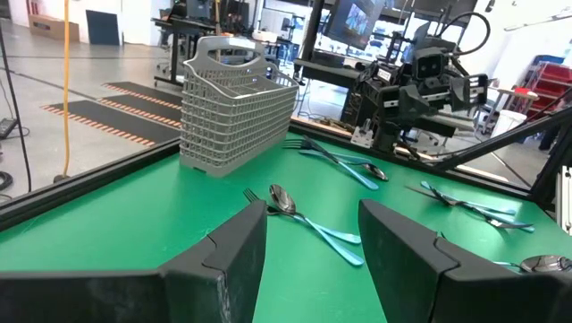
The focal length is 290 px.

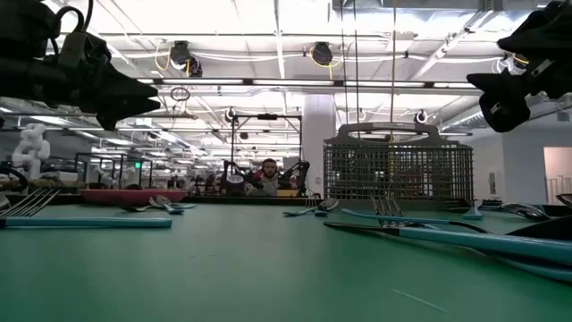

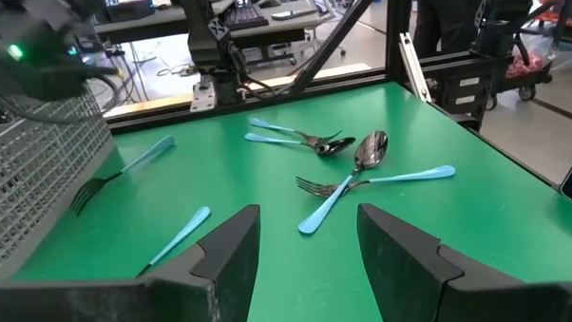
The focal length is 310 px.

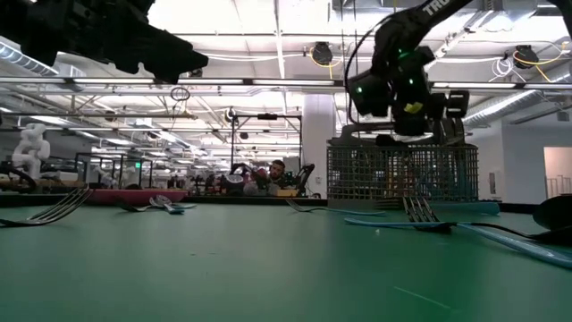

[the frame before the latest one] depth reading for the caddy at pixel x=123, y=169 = 490 millimetres.
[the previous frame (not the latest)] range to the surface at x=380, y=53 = 3313 millimetres.
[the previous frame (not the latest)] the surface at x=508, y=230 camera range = 307 millimetres.
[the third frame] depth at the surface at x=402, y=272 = 75 millimetres.
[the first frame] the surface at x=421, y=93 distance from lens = 538 millimetres.
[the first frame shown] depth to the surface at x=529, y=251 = 454 millimetres.
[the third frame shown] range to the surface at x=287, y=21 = 1075 millimetres.
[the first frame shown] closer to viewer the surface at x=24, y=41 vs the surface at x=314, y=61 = The surface at x=314, y=61.
